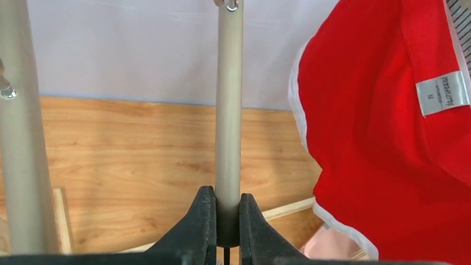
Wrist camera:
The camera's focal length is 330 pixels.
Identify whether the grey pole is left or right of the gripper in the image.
left

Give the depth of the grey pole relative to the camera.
approx. 11.0 centimetres

